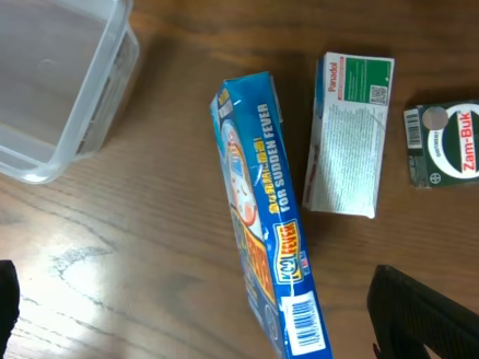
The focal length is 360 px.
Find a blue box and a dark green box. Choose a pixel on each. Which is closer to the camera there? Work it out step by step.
Blue box: at (281, 293), depth ≈ 19.2 cm
Dark green box: at (459, 153), depth ≈ 26.0 cm
Comparison: 19.2 < 26.0
Closer to the camera: blue box
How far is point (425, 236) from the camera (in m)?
0.29
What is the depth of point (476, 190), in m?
0.29
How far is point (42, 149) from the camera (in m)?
0.30
